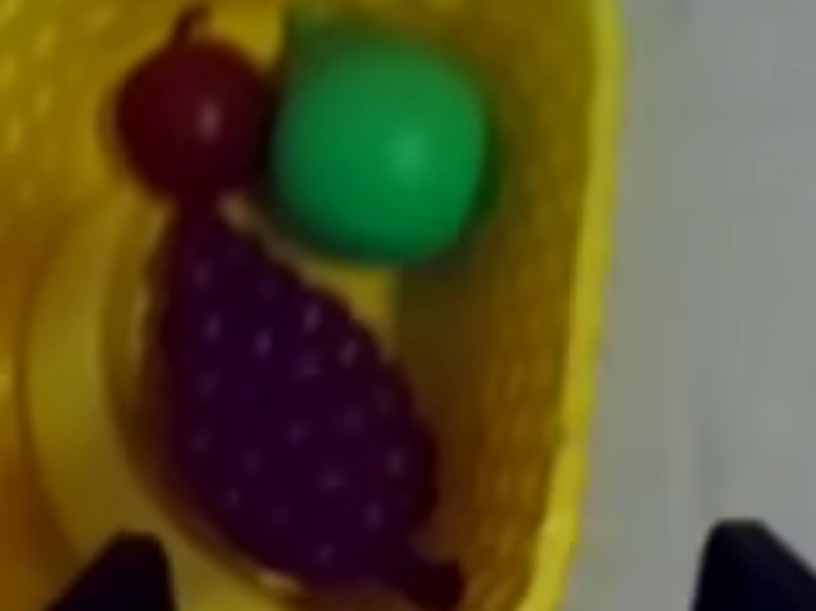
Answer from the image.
Can you estimate how far the banana @ (88, 373) is from the small red fruit @ (185, 119)? No need to be exact.
Roughly 8 cm in a straight line.
How wide is the small red fruit, for grasping purposes? No need to be exact.
Around 5 cm across.
Please work out how wide the pear is. No need to be exact.
The pear: about 7 cm.
